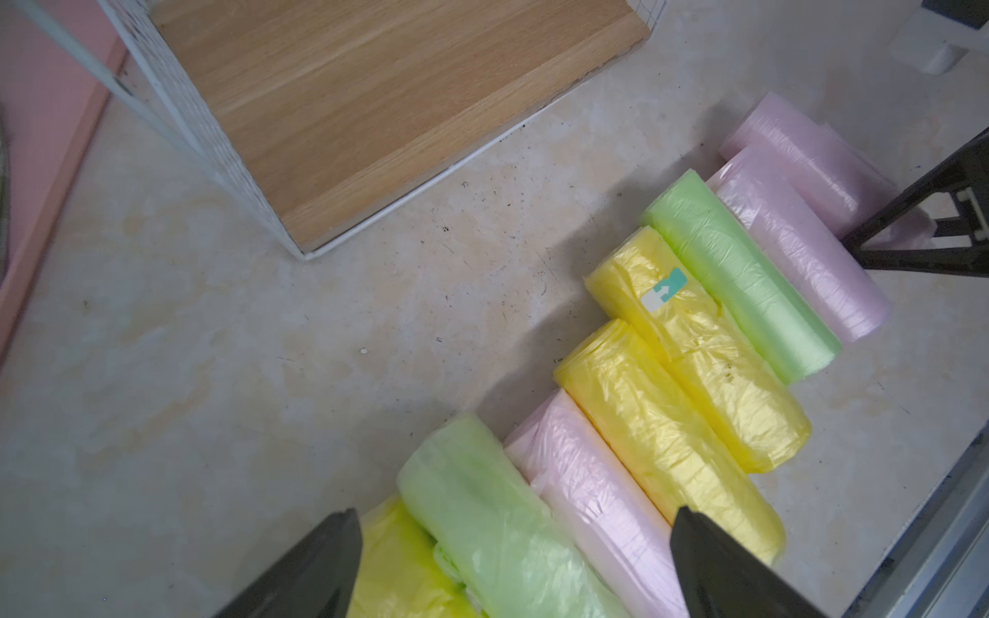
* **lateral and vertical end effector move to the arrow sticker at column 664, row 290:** Right 8.3 cm, up 2.2 cm.
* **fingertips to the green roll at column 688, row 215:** 18.1 cm.
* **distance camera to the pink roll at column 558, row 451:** 17.1 cm.
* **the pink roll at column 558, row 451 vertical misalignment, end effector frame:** Down 4.0 cm.
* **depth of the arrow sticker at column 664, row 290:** 18.3 cm.
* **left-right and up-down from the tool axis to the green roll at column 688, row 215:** Right 10.3 cm, up 5.2 cm.
